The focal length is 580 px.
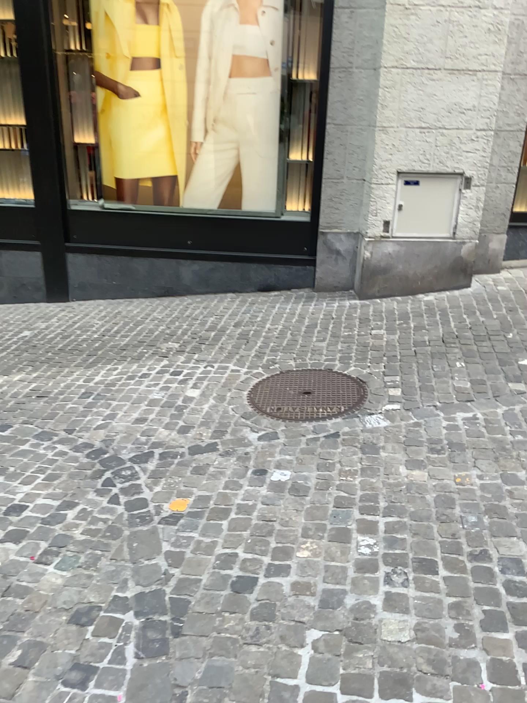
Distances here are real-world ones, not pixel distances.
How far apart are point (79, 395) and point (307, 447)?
161cm

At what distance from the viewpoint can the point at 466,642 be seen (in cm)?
172

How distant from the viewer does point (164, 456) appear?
2.94m

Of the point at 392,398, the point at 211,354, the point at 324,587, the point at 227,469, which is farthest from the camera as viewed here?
the point at 211,354

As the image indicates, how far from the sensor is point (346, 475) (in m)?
2.64

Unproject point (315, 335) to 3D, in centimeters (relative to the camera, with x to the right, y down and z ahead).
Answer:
(40, -7, 439)

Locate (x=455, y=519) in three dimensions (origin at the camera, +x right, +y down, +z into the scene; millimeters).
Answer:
(755, 684, 2273)

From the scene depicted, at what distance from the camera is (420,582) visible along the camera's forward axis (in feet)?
6.44

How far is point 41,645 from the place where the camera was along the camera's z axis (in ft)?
5.96

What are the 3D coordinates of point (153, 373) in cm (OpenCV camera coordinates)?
(-74, 20, 395)

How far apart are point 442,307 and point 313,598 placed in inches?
123

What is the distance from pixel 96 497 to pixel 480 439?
72.3 inches

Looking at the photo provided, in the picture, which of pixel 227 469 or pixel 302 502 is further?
pixel 227 469

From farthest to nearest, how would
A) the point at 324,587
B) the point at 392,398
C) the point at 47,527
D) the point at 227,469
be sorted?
the point at 392,398, the point at 227,469, the point at 47,527, the point at 324,587

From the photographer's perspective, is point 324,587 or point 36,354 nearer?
point 324,587

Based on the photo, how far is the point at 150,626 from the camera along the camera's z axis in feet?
6.16

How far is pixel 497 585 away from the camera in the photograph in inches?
75.8

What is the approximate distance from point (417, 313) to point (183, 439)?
2.31 m

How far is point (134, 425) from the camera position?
3273 millimetres

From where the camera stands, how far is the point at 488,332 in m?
4.06

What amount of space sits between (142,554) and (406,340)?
2530mm

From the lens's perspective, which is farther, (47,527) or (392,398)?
(392,398)

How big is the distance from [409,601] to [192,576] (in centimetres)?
75
